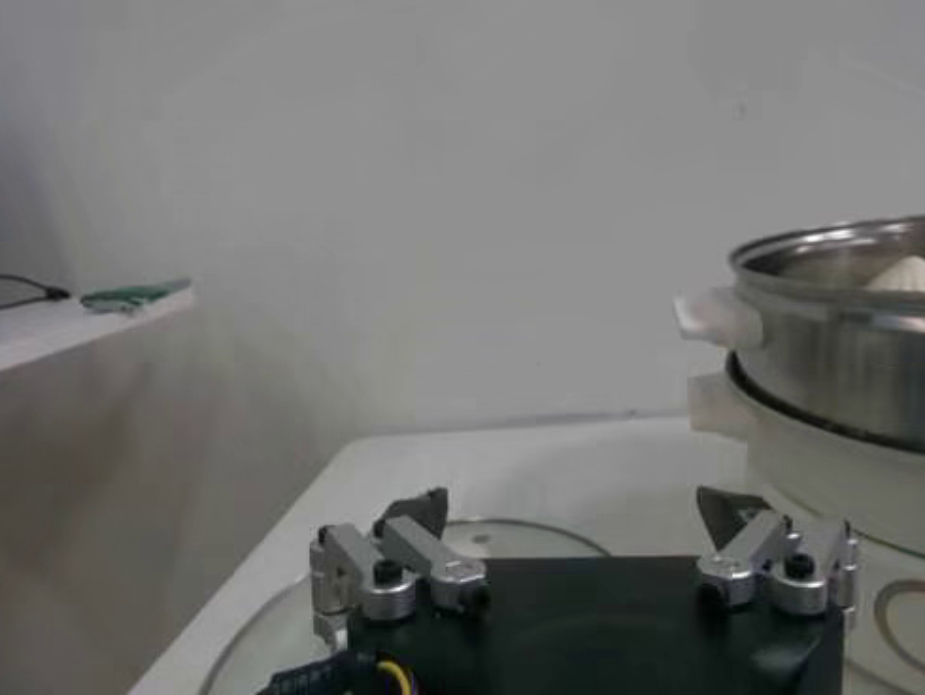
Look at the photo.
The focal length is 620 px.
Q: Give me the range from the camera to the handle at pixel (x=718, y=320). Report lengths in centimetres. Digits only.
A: 34.7
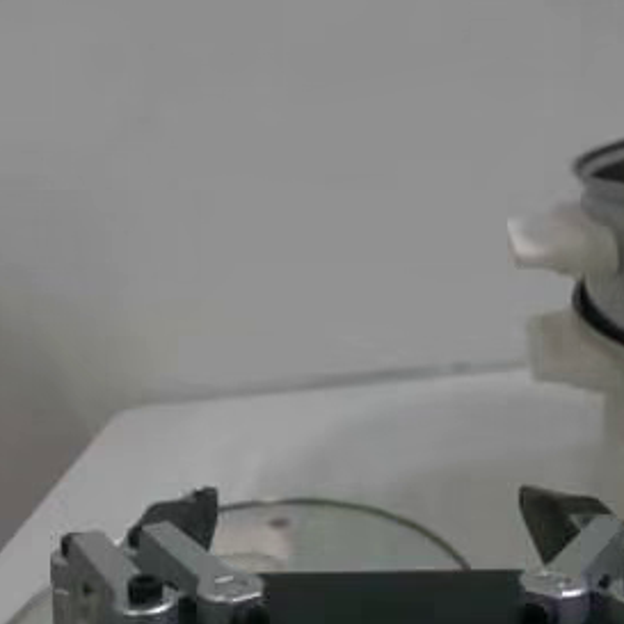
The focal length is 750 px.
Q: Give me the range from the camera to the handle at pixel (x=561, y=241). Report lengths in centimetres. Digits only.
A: 33.8
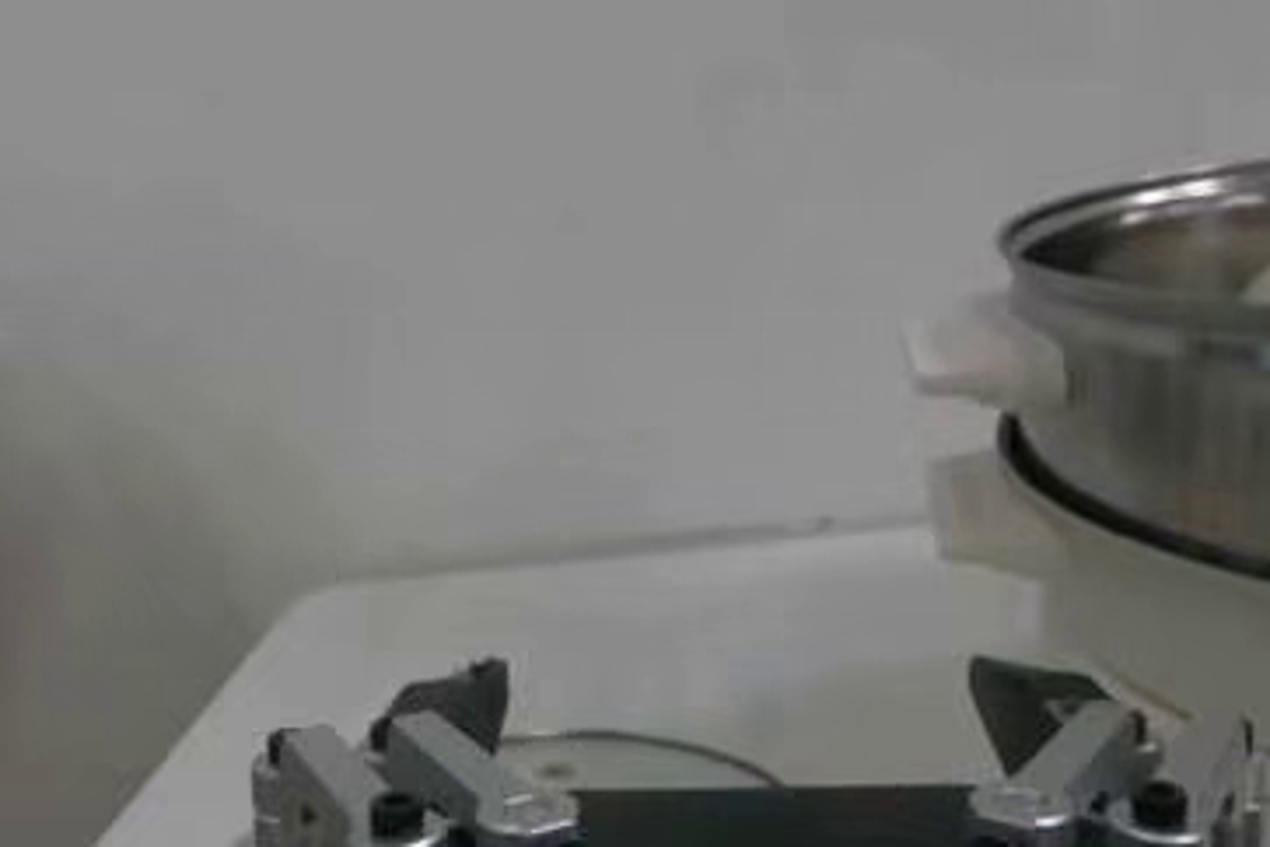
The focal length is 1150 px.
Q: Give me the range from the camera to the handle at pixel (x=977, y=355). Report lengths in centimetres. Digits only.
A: 35.0
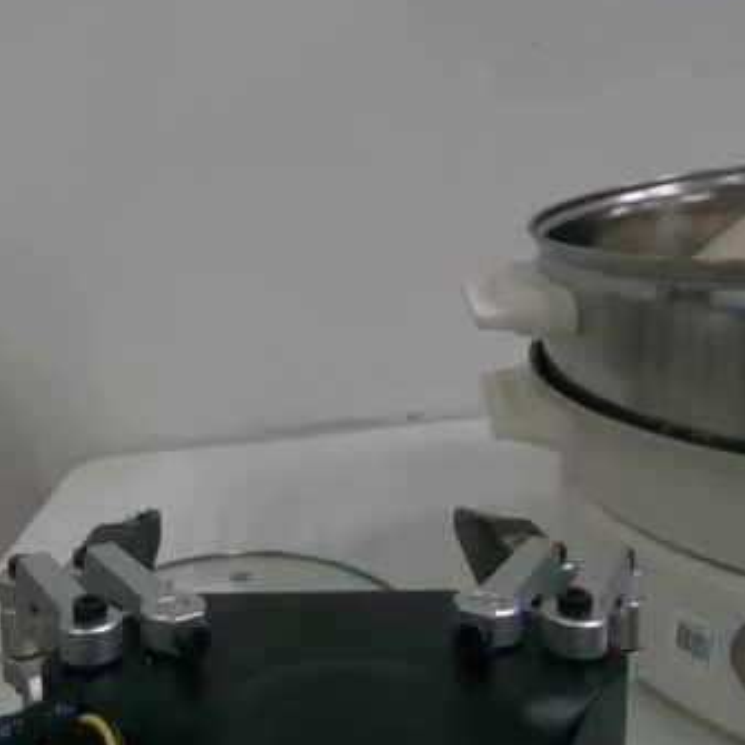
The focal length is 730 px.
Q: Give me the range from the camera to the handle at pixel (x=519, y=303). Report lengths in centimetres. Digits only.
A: 33.5
